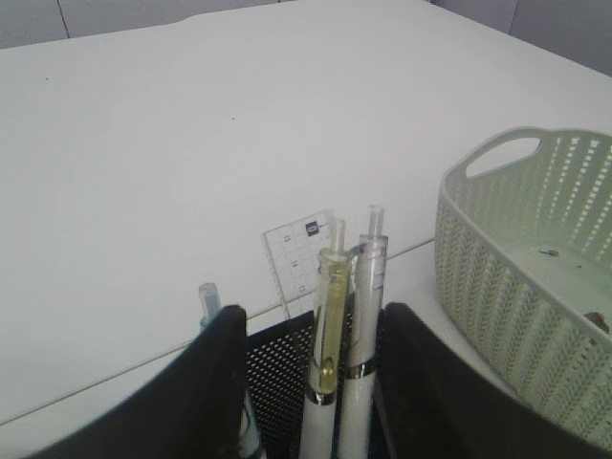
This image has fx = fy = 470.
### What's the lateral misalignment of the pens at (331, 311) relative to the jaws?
right by 0.6 centimetres

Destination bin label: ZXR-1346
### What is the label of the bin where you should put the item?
ZXR-1346

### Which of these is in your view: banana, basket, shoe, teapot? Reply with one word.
Basket

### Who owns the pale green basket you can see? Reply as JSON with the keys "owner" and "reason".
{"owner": null, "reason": "I can't tell who owns the basket from a photo."}

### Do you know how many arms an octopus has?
Eight arms

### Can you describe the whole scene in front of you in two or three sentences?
A black mesh holder containing a few slim, clear and whitish tube-like items and a flat piece with a grid on it stands on a white surface. To the right is a pale green basket with small holes and a cut-out handle. Two dark, blurry gripper fingers reach in from the bottom of the view.

